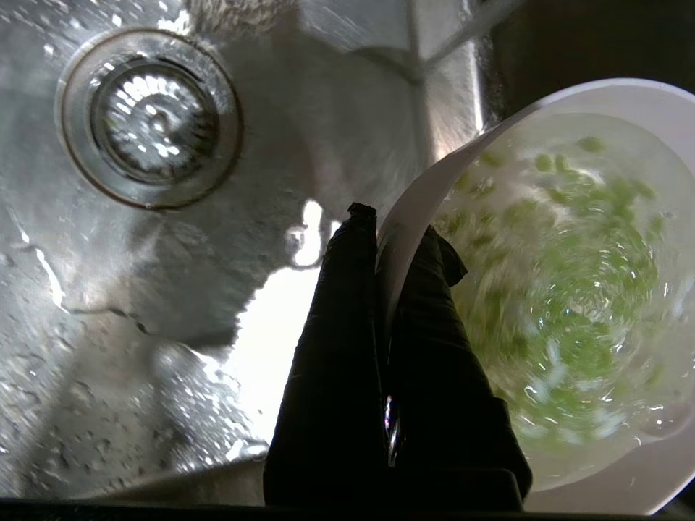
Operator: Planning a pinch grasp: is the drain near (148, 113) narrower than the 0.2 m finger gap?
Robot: Yes.
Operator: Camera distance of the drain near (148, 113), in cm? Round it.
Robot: Its depth is about 32 cm.
